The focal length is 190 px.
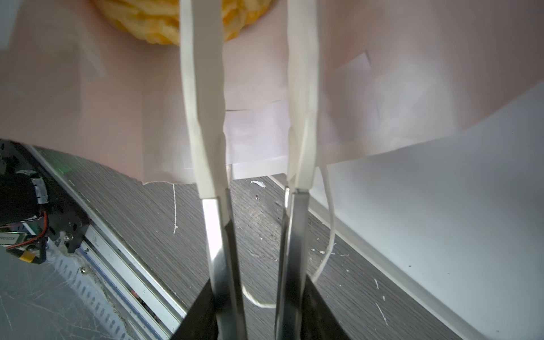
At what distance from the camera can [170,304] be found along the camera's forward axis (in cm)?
24.4

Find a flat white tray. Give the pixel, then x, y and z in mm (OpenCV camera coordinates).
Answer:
[441,206], at (143, 26, 150)

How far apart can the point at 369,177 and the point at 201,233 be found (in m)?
0.183

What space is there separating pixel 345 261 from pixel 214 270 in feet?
0.517

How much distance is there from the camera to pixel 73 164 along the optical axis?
274 mm

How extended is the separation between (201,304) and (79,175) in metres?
0.319

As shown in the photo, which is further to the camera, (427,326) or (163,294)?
(163,294)

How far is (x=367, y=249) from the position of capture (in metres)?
0.170

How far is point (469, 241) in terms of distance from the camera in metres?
0.147

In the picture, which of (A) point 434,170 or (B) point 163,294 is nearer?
(A) point 434,170

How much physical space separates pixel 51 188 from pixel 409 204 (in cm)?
44.4

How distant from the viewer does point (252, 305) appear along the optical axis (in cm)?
21.0

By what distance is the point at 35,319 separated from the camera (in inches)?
13.02

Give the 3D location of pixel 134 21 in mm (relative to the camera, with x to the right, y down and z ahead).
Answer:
(-76, -85, 115)

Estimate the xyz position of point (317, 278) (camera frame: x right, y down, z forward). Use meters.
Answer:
(0.056, 0.099, 0.186)

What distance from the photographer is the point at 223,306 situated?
6.6 centimetres

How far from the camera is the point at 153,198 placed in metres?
0.236
